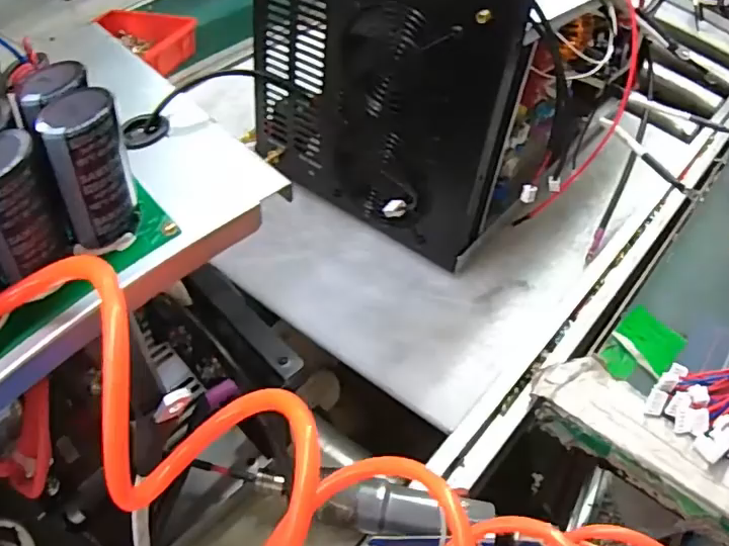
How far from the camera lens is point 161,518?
401 millimetres

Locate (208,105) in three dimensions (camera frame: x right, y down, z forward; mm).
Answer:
(-210, -221, 784)

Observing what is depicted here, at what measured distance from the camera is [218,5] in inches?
41.03

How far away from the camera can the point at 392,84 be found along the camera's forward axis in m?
0.504

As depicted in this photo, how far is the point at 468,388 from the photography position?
520mm

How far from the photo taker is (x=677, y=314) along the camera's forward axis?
55.3cm

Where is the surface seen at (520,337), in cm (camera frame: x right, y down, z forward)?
(14.3, 5.9, 55.7)

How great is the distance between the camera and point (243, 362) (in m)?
0.446

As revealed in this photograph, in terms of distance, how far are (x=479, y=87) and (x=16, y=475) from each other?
0.396 meters

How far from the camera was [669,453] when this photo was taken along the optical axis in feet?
1.479

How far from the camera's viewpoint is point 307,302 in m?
0.584

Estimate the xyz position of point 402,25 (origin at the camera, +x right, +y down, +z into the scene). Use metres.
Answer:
(0.022, -0.198, 0.473)

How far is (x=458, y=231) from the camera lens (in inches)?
22.60

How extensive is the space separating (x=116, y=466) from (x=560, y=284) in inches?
20.02
